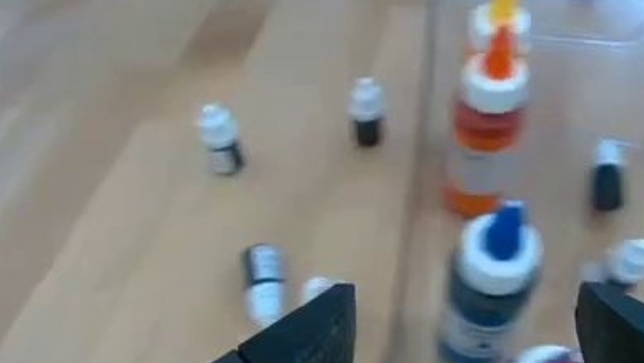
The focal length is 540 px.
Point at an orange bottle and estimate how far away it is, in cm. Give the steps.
Pixel: (491, 97)
Edges: (453, 116), (521, 127)
Size in pixels = √((521 - 453)² + (127 - 116)²) = 69 px
Physical size ≈ 3.3 cm
Depth = focal length · physical size / size in pixels = 540 · 3.3 / 69 = 25.8 cm
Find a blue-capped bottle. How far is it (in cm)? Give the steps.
Pixel: (495, 262)
Edges: (451, 273), (528, 299)
Size in pixels = √((528 - 451)² + (299 - 273)²) = 81 px
Physical size ≈ 3.1 cm
Depth = focal length · physical size / size in pixels = 540 · 3.1 / 81 = 20.7 cm
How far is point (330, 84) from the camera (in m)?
0.38
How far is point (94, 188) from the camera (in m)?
0.33
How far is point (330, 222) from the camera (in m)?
0.32
